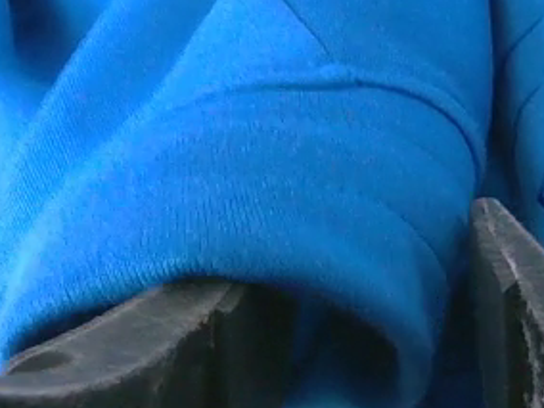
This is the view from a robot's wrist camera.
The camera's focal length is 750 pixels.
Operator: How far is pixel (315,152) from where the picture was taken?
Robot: 133 millimetres
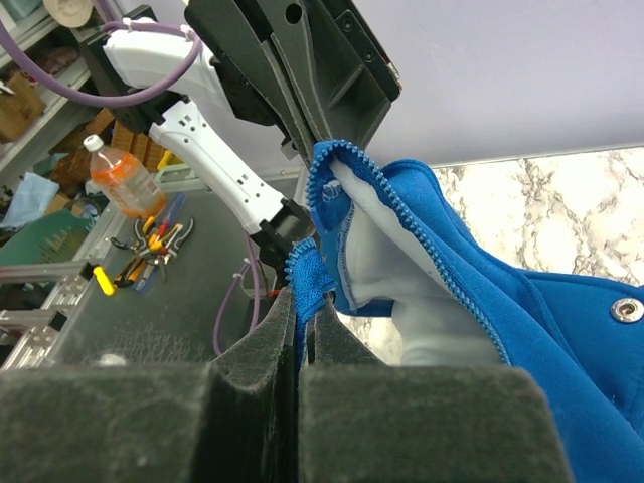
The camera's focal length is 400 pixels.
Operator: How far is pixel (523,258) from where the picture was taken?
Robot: 586 millimetres
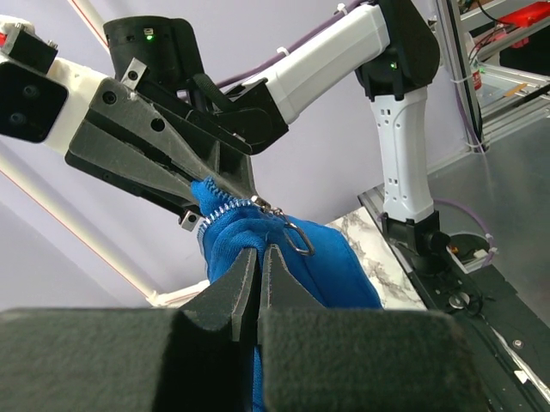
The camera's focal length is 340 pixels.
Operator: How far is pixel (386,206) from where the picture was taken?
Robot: 543 millimetres
